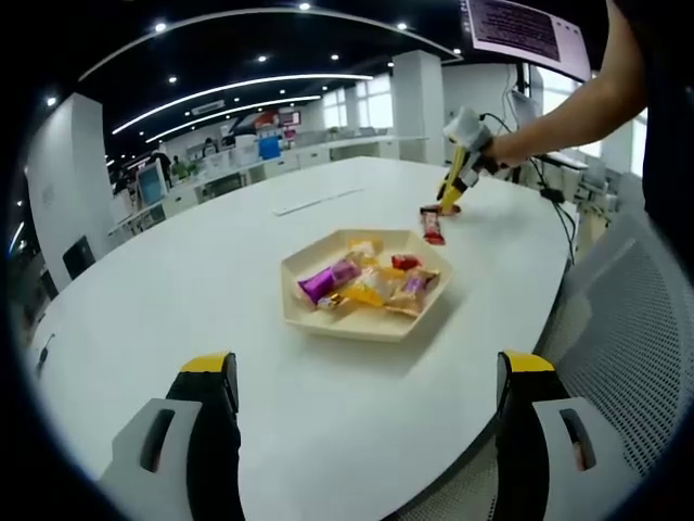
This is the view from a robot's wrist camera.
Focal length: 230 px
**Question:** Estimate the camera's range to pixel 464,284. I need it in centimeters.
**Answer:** around 27.9 cm

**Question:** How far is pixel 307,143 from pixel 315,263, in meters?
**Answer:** around 4.305 m

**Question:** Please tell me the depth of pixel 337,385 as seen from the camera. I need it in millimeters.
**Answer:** around 180 mm

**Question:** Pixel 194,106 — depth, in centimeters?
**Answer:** around 362.6 cm

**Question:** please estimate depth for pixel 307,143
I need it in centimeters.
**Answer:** around 390.2 cm

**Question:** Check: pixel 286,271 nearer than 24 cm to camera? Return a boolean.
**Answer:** false

